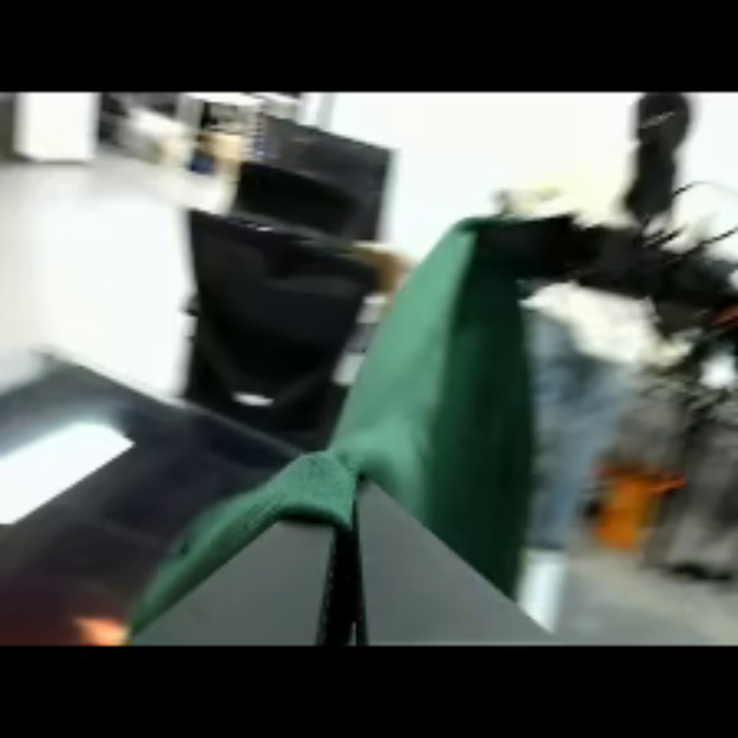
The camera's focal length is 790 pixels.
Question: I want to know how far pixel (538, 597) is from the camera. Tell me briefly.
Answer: Somewhere near 116.0 cm.

